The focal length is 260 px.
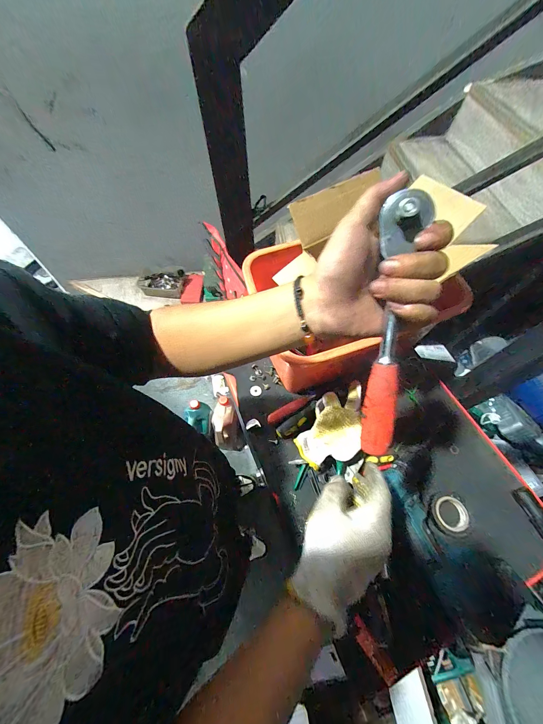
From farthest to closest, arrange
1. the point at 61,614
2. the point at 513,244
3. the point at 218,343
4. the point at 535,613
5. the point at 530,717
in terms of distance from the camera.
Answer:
the point at 535,613 > the point at 530,717 > the point at 513,244 > the point at 218,343 > the point at 61,614

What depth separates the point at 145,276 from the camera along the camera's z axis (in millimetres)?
1665

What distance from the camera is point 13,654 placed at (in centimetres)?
13.3

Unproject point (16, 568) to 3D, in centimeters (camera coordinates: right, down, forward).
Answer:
(-14.4, 11.6, 14.8)

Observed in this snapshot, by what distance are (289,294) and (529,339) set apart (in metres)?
1.430

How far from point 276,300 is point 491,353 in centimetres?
142.6

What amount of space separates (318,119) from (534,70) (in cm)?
102.7

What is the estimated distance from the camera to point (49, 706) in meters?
0.140

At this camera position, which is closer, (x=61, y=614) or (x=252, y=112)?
(x=61, y=614)

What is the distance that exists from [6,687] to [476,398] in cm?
167.0

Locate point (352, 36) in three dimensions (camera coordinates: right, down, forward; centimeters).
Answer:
(15.6, -62.2, 50.3)

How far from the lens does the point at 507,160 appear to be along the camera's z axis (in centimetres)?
60.8

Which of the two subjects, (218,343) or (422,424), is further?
(422,424)

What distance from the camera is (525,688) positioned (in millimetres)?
923

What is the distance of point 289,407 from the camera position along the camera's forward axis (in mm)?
567

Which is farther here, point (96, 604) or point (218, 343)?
point (218, 343)

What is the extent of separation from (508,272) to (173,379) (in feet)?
5.447

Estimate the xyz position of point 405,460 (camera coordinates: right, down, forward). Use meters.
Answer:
(0.249, 0.183, 0.490)

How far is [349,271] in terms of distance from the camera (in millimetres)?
218

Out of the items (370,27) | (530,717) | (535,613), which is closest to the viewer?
(370,27)

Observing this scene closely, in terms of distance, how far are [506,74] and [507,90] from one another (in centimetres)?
6.1

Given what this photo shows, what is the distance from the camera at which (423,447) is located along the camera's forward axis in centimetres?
51.2

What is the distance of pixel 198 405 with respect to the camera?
1.276 metres
